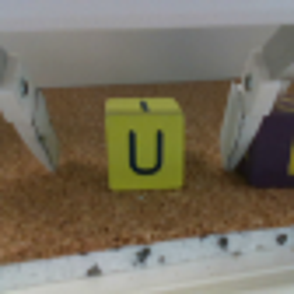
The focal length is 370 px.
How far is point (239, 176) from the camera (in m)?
0.177
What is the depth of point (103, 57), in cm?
40.1
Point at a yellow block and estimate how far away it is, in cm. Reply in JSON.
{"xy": [145, 134], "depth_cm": 15.4}
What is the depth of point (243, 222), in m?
0.139
